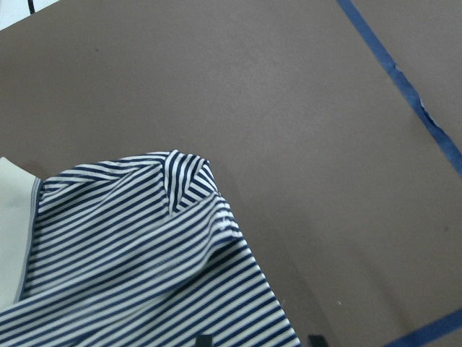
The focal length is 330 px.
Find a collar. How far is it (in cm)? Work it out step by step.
Location: (19, 186)
Endpoints: (20, 168), (20, 298)
Size in the image = 298 − 168 = 130 px
True size ≈ 10.3 cm
Depth = focal length × true size ÷ size in the image = 330 × 10.3 ÷ 130 = 26.1 cm
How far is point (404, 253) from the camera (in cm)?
22.9
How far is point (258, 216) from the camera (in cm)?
25.0
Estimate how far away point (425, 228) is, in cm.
23.1
